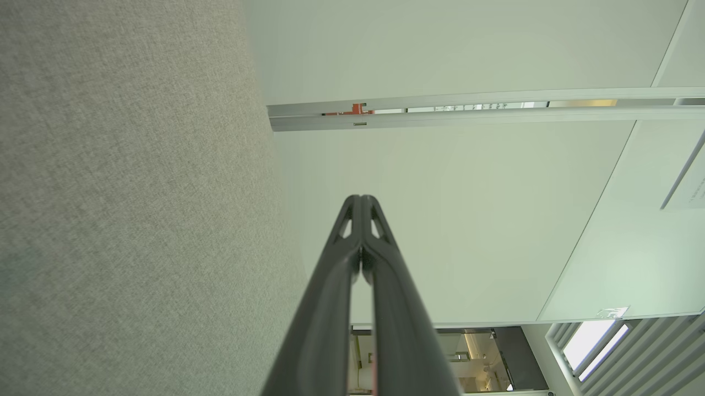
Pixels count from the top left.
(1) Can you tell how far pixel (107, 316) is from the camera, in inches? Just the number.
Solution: 5.6
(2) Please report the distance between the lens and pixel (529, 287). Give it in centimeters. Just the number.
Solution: 106.9
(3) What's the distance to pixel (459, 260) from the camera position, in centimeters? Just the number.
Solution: 99.4
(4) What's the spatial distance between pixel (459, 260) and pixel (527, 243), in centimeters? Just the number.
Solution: 24.0
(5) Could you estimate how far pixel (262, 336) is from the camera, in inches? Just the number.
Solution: 12.8
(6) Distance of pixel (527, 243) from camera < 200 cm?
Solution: Yes
